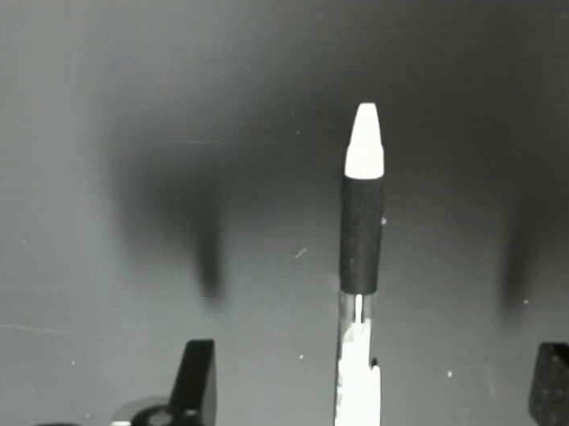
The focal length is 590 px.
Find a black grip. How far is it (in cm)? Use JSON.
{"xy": [362, 190], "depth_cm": 17.3}
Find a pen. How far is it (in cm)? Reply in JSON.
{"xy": [358, 376], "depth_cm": 19.9}
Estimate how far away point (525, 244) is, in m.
0.18
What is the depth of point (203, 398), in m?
0.13
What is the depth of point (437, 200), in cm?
17.5
